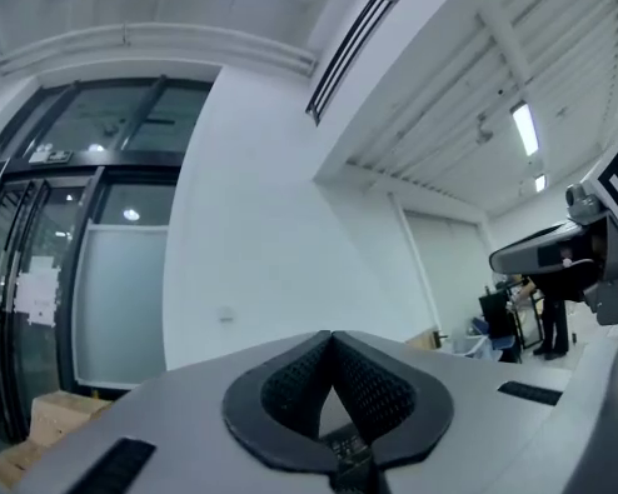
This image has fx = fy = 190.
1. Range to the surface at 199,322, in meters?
1.004 meters
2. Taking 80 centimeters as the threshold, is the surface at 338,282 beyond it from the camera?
Yes
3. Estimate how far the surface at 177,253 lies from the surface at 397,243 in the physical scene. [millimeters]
2017 millimeters
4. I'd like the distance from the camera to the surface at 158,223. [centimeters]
142.3 centimeters
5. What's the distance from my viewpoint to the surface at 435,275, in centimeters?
229.7 centimeters
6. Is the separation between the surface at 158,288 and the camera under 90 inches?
Yes
